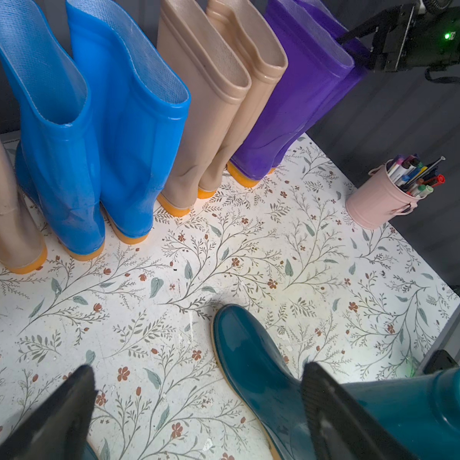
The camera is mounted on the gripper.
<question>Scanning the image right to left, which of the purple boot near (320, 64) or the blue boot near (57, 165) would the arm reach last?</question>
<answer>the blue boot</answer>
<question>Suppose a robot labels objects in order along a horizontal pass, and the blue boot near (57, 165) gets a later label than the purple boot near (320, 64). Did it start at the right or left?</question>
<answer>right</answer>
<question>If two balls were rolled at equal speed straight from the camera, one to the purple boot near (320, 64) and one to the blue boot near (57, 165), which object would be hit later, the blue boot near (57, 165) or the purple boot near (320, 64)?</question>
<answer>the purple boot</answer>
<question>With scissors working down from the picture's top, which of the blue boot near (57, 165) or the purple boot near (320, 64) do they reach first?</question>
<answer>the purple boot</answer>
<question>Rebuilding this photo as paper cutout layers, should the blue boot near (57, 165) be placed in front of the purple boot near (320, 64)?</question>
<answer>yes</answer>
